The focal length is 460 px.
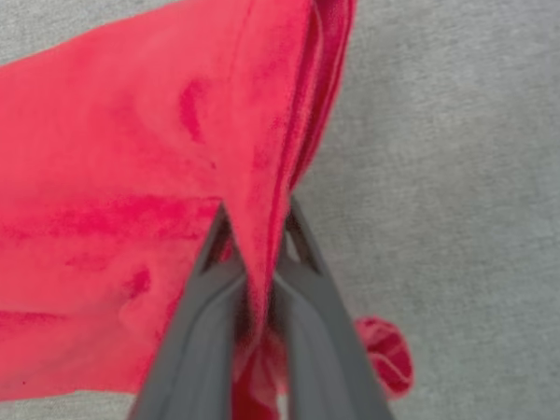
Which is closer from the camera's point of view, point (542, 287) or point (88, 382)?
point (542, 287)

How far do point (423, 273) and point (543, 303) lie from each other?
0.040 meters

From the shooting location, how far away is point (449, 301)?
165 mm

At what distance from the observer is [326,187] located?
17.2cm

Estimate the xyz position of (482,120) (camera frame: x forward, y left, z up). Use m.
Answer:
(0.164, -0.072, 0.032)

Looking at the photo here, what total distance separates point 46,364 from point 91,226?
0.216 feet

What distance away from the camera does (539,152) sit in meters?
0.161

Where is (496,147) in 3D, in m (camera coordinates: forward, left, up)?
(0.163, -0.076, 0.022)

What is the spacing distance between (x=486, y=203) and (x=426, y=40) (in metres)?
0.064

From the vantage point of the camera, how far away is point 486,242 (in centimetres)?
16.3

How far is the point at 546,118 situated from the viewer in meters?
0.161

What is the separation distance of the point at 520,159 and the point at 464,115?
24mm

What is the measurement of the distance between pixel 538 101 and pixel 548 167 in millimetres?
24

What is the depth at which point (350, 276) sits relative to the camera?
0.171 meters

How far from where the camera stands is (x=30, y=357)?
0.189 metres

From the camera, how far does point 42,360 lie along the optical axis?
0.189 meters

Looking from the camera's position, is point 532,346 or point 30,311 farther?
point 30,311

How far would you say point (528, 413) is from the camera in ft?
0.523

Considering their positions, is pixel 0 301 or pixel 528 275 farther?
pixel 0 301

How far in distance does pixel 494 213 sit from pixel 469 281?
0.083 feet

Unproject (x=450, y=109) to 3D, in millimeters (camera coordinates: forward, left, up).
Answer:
(166, -61, 37)
